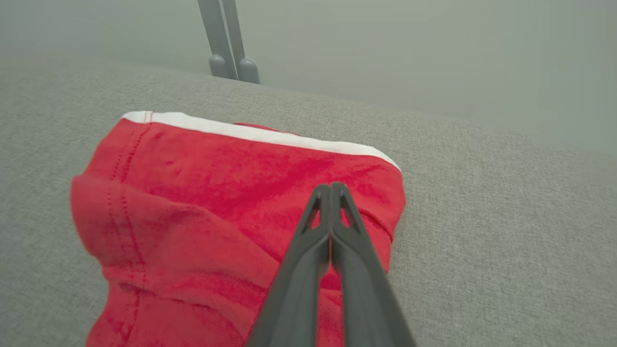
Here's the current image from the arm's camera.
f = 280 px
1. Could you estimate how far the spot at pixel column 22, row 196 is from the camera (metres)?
0.212 metres
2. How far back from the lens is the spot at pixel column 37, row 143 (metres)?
0.251 metres
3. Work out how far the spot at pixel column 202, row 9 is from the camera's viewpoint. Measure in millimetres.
565 millimetres
